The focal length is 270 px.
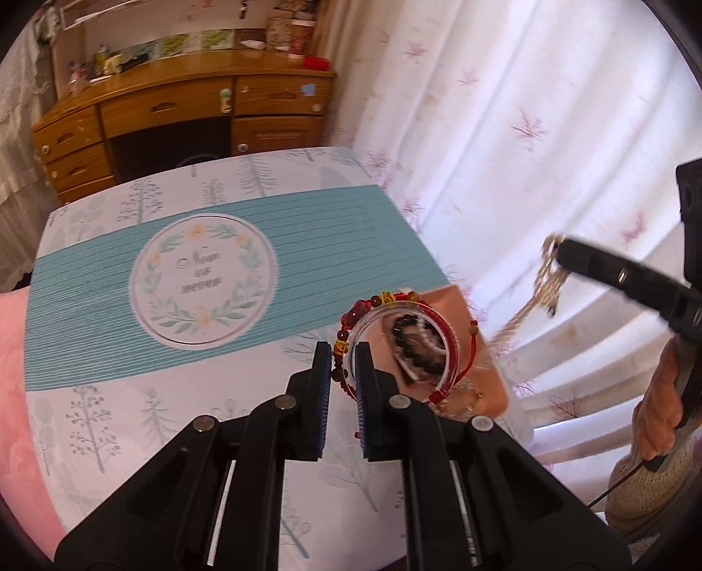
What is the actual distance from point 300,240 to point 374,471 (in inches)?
12.09

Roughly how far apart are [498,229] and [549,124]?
0.21m

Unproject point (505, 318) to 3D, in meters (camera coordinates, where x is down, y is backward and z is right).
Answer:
(0.072, -0.406, 0.281)

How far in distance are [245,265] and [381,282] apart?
0.18 m

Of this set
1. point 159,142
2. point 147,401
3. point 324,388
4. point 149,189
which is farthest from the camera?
point 159,142

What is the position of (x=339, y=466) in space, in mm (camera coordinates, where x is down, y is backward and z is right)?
(191, -222, -4)

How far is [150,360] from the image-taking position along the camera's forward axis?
23.0cm

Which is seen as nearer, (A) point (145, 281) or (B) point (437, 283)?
(A) point (145, 281)

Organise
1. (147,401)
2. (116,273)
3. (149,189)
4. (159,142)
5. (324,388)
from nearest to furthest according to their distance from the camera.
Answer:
(324,388)
(147,401)
(116,273)
(149,189)
(159,142)

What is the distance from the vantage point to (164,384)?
8.73 inches

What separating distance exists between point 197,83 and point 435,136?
741 millimetres

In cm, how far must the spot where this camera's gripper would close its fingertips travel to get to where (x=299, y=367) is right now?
16.3

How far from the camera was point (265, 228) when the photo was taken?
36.8 centimetres

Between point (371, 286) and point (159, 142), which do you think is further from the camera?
point (159, 142)

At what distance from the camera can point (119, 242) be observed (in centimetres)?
29.3

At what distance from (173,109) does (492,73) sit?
2.961 feet

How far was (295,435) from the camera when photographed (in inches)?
2.68

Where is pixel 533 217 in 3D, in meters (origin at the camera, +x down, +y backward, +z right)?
(-0.097, -0.357, 0.314)

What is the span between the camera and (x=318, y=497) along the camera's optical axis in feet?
0.65

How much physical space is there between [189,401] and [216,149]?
2.995 ft

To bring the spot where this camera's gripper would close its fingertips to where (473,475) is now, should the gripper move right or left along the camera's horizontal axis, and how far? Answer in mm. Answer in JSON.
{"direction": "right", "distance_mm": 32}

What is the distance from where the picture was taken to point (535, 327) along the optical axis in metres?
0.36

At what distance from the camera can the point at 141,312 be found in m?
0.26

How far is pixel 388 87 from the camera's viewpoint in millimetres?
543

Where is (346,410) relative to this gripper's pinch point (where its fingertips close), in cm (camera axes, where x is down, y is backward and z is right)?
(10.6, -12.8, 0.3)

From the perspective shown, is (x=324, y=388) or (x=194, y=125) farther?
(x=194, y=125)

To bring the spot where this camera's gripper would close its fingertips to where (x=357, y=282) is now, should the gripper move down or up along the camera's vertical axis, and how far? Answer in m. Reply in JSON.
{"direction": "up", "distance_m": 0.028}
